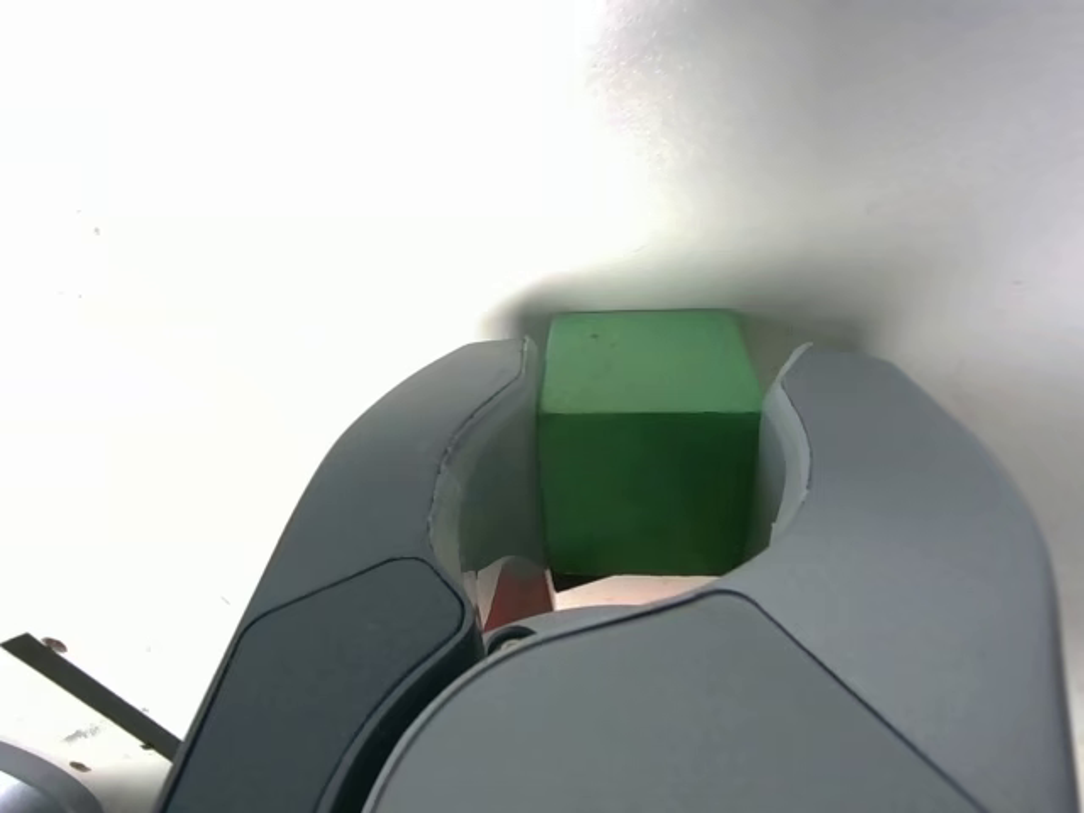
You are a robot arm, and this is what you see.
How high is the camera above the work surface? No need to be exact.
It's 0.14 m up.
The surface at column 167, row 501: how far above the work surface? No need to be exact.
Its height is 0.00 m.
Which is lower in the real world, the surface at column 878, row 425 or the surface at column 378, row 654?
The surface at column 878, row 425 is lower.
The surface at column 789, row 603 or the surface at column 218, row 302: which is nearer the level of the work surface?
The surface at column 218, row 302 is lower.
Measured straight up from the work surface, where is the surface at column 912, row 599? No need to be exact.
It's 0.09 m up.
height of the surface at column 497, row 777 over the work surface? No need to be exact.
It's 0.11 m up.
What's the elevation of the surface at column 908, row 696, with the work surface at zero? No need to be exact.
Its height is 0.10 m.
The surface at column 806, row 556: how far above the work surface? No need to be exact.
It's 0.09 m up.
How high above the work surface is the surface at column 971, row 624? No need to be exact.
It's 0.09 m up.
